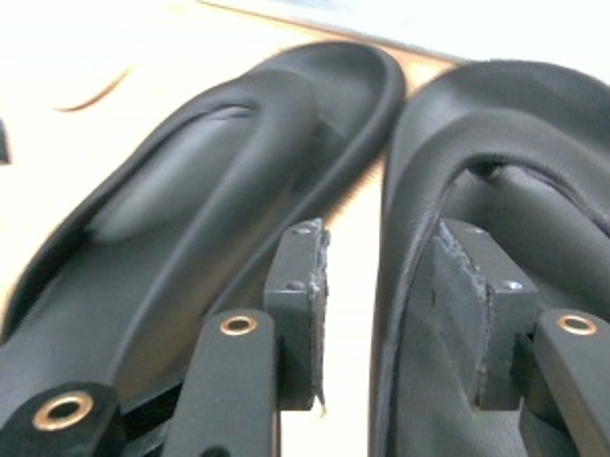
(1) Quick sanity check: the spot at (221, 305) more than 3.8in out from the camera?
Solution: yes
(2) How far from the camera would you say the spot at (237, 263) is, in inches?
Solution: 7.1in
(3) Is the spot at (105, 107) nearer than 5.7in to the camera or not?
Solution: no
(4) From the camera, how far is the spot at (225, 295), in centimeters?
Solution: 18.1cm
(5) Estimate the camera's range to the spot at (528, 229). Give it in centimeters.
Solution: 15.7cm
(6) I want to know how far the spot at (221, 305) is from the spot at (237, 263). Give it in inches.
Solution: 0.7in
